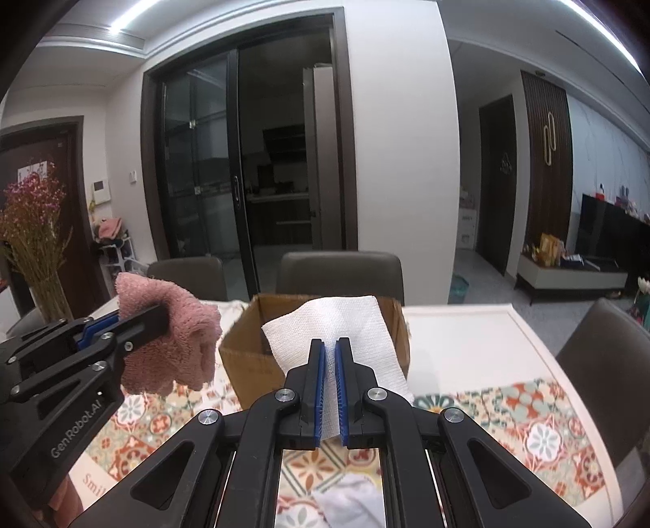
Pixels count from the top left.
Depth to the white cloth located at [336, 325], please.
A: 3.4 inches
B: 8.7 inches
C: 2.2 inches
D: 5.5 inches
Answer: D
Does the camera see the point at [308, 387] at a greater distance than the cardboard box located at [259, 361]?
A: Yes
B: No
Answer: B
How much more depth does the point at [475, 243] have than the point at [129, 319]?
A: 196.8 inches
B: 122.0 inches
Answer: B
